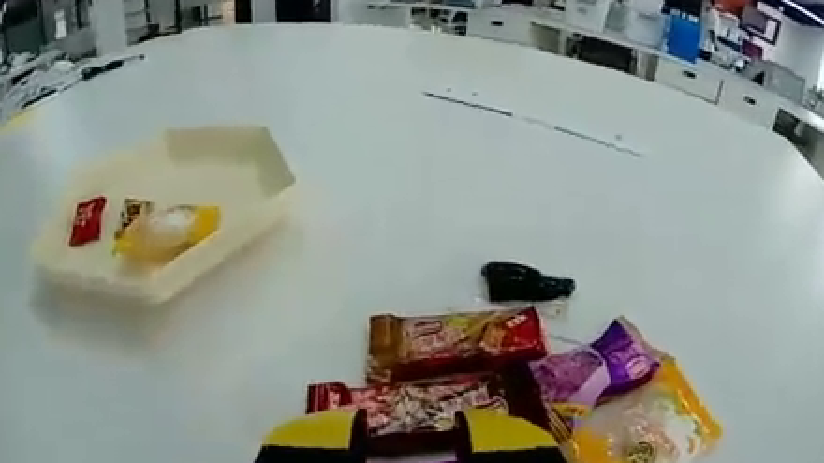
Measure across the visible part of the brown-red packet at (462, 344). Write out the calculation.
Physical size ≈ 8.0 cm
Edge pixels: (370, 349), (544, 340)
Size in the image = √((544 − 370)² + (349 − 340)²) = 174 px
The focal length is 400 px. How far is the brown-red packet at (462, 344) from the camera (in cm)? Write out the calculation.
Distance from the camera = focal length × physical size ÷ size in the image = 400 × 8.0 ÷ 174 = 18.4 cm
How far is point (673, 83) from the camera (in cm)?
172.9
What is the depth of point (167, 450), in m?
0.12
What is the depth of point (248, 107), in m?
0.46
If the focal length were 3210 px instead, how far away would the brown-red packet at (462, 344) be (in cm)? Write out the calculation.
Distance from the camera = focal length × physical size ÷ size in the image = 3210 × 8.0 ÷ 174 = 147.6 cm
